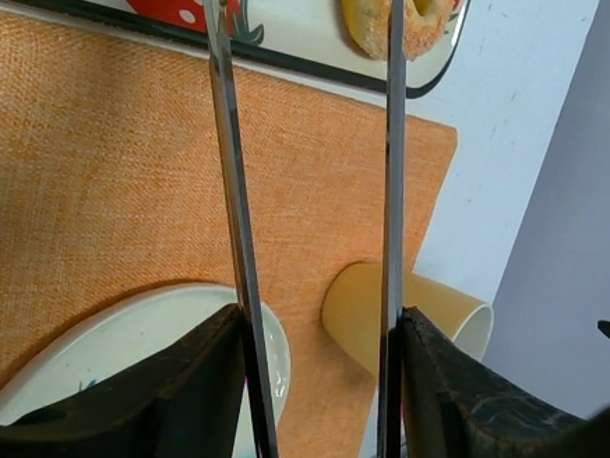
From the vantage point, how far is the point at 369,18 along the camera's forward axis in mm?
293

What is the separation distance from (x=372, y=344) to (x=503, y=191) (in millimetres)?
323

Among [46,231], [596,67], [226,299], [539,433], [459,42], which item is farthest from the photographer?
[596,67]

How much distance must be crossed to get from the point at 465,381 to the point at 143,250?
0.196m

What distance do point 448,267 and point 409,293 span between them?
21.6cm

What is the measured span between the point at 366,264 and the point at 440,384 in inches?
12.44

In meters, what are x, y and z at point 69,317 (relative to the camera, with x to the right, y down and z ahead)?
(-0.102, 0.039, 0.241)

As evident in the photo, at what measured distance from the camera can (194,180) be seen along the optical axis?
0.862 ft

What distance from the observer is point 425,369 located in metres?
0.099

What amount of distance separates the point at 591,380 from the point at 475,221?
32.8 centimetres

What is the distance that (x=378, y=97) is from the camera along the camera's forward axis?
34.8cm

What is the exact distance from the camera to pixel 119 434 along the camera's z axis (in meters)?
0.067

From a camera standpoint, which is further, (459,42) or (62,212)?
(459,42)

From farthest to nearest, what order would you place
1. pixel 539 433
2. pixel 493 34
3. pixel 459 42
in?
pixel 493 34, pixel 459 42, pixel 539 433

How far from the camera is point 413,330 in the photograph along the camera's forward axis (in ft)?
0.395

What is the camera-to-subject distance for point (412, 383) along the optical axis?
11.1 centimetres

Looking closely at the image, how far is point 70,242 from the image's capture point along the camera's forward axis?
22.8cm

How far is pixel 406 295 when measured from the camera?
1.190 ft

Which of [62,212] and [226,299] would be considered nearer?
[62,212]

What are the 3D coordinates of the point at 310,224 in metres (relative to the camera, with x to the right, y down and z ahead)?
(0.004, -0.003, 0.346)

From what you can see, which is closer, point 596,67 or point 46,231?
point 46,231

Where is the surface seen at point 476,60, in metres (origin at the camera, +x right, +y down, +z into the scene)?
(0.142, -0.139, 0.449)
